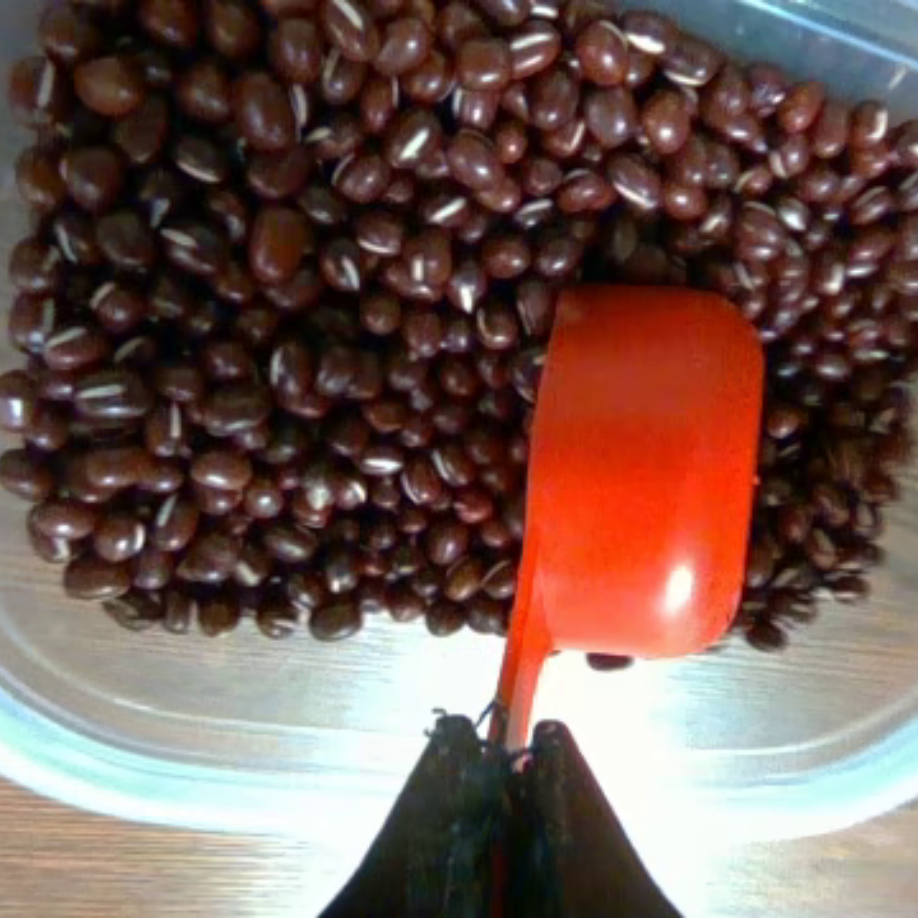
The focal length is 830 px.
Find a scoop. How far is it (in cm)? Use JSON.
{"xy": [651, 386], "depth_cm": 10.1}
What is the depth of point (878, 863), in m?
0.260
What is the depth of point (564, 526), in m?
0.099
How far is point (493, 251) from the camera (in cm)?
10.6
